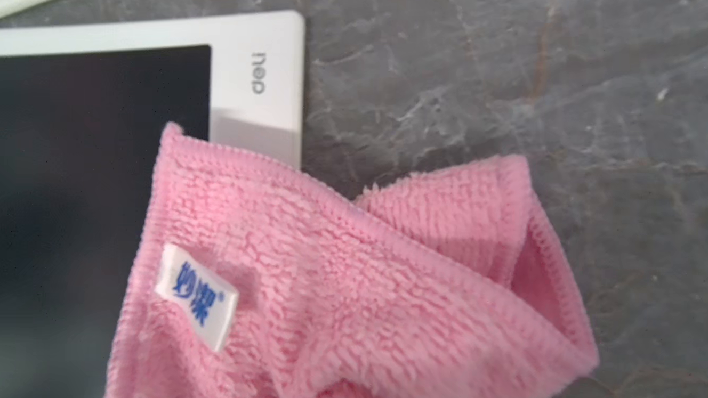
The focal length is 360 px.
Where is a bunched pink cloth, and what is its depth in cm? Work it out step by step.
Position in the image: (328, 295)
Edge pixels: (112, 349), (559, 392)
Size in the image = sqrt((559 - 112)^2 + (392 - 349)^2) = 449 px
Actual size: about 11.2 cm
Depth = focal length * actual size / size in the image = 360 * 11.2 / 449 = 9.0 cm
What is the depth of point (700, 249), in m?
0.100
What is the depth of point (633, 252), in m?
0.102
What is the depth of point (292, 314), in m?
0.088
